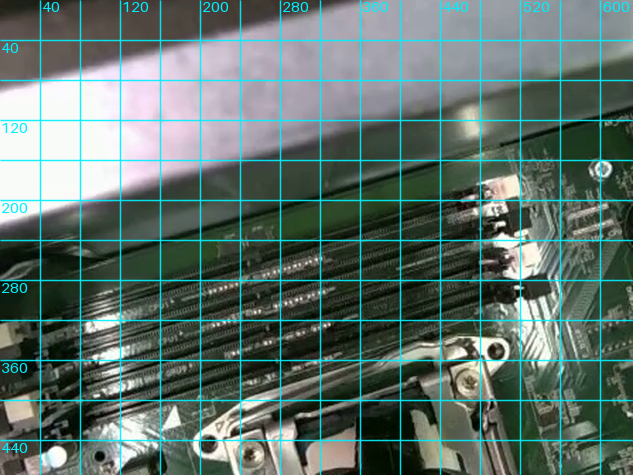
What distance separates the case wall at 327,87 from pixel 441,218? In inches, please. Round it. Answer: 6
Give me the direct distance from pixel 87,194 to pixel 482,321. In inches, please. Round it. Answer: 7
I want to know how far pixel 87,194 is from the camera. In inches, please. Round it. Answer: 1
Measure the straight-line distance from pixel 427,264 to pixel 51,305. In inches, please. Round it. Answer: 5
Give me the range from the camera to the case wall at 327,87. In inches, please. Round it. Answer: 1
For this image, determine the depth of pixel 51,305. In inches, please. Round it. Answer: 7
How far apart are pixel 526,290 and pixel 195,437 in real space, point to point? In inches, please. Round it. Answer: 4
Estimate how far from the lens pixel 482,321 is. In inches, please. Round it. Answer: 7
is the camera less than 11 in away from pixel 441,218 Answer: Yes
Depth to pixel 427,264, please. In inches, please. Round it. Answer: 7
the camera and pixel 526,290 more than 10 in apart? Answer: No
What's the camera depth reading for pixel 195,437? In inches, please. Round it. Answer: 7
